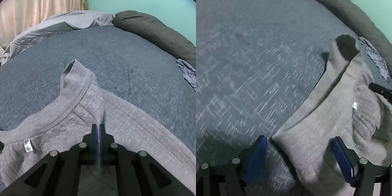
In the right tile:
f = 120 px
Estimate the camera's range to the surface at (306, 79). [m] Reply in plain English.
The camera is separated from the surface at (306, 79) by 0.192 meters.
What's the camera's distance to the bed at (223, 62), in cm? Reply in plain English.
The bed at (223, 62) appears at a camera distance of 13.1 centimeters.
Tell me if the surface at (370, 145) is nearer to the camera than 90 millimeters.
Nope
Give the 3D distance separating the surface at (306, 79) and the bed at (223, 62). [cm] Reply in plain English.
The Euclidean distance from the surface at (306, 79) to the bed at (223, 62) measures 13.2 centimeters.
